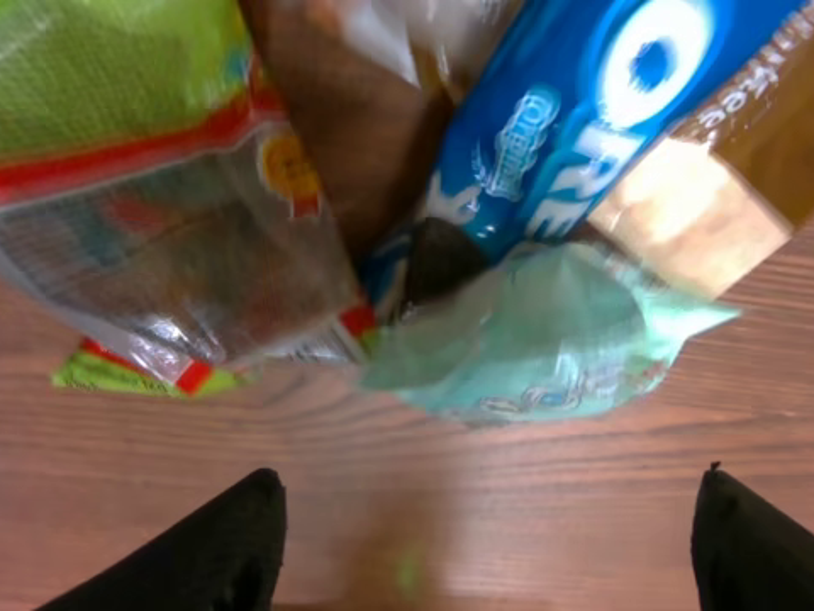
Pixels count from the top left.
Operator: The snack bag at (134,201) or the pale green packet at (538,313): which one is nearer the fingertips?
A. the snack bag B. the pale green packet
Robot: B. the pale green packet
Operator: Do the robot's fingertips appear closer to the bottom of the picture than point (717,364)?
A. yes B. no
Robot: A. yes
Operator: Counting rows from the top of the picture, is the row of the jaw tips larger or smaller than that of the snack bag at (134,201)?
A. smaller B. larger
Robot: B. larger
